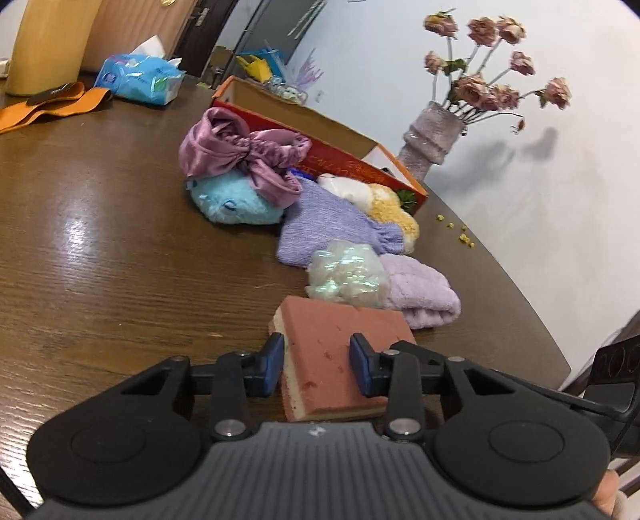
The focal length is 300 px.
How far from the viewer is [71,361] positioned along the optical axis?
0.342 feet

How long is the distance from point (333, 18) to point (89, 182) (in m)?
2.658

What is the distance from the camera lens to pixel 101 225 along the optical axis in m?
0.172

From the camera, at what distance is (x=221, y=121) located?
0.681 feet

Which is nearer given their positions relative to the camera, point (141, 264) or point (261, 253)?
point (141, 264)

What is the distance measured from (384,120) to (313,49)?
149.8 cm

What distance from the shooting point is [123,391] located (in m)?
0.069

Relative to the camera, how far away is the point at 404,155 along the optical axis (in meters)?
0.762

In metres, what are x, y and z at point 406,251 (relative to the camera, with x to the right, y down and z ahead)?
(0.101, -0.018, 0.338)

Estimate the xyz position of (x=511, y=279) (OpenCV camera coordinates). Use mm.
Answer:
(504, 34, 669)

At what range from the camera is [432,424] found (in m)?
0.190

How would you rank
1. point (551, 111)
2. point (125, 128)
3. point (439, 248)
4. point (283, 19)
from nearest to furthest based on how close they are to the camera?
point (125, 128), point (439, 248), point (551, 111), point (283, 19)

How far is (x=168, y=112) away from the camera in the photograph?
1.196ft

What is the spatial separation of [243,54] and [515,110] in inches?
103.13

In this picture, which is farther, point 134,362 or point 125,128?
point 125,128

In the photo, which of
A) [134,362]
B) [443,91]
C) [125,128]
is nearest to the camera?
[134,362]

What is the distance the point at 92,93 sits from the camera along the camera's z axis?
0.897 ft

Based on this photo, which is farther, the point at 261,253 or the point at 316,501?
the point at 261,253

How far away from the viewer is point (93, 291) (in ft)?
0.454

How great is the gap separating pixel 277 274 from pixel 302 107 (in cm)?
40.3

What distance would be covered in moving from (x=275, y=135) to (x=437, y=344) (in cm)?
25.2

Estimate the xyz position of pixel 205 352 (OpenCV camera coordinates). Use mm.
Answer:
(-64, 48, 155)

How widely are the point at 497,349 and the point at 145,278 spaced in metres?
0.405
